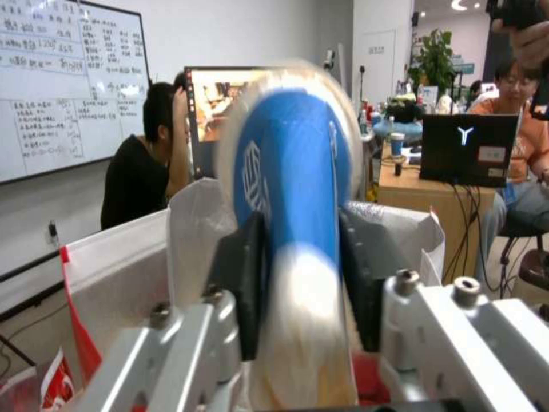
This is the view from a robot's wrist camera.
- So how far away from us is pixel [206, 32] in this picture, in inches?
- About 128.7 inches
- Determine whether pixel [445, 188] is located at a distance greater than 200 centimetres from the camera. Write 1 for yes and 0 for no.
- 0
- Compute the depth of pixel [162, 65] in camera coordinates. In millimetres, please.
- About 2791 millimetres
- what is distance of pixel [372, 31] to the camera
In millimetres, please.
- About 5272 millimetres
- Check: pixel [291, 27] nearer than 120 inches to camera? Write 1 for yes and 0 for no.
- 0
